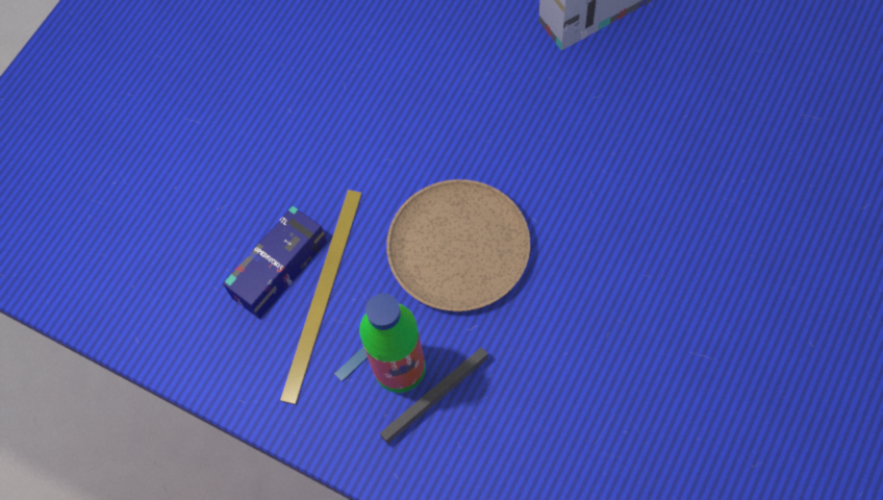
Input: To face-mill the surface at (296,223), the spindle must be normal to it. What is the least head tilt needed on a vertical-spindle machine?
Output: Roughly 0 degrees.
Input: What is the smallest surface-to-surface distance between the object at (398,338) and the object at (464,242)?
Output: Roughly 4.2 centimetres.
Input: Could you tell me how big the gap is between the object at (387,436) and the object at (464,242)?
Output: Roughly 4.2 centimetres.
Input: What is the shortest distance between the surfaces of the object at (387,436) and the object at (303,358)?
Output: Roughly 9.4 centimetres.
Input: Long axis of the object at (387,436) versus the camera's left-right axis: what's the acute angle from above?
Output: Roughly 41 degrees.
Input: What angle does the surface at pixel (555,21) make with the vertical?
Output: Roughly 0 degrees.
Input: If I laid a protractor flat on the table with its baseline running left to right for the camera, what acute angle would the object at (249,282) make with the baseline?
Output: Roughly 52 degrees.
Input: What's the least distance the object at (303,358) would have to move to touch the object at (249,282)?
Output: Roughly 0.5 centimetres.
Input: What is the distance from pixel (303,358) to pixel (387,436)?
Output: Roughly 12.4 centimetres.
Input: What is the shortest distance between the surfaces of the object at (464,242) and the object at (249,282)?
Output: Roughly 6.7 centimetres.
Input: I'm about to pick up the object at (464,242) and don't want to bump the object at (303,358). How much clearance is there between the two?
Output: Roughly 4.5 centimetres.
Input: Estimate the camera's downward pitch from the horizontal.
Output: Roughly 66 degrees.
